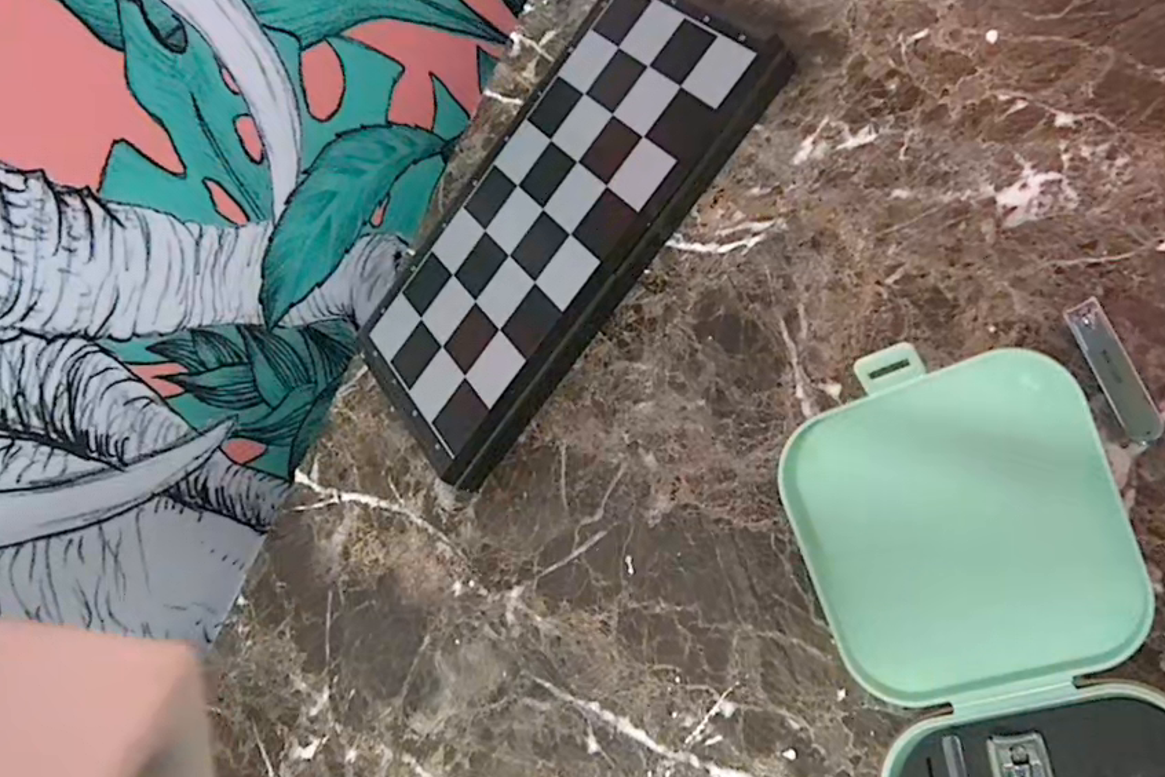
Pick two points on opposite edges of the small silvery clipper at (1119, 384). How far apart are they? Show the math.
Physical size ≈ 5.5 cm
Edge pixels: (1077, 307), (1151, 442)
Apparent size = √((1151 − 1077)² + (442 − 307)²) = 154 px
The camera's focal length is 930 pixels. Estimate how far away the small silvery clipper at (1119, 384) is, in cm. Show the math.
Depth = focal length × physical size / apparent size = 930 × 5.5 / 154 = 33.2 cm
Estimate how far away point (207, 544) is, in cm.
66.2
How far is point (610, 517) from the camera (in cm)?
46.8
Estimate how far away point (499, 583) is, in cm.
49.6
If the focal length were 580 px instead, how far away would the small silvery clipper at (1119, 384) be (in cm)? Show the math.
Depth = focal length × physical size / apparent size = 580 × 5.5 / 154 = 20.7 cm
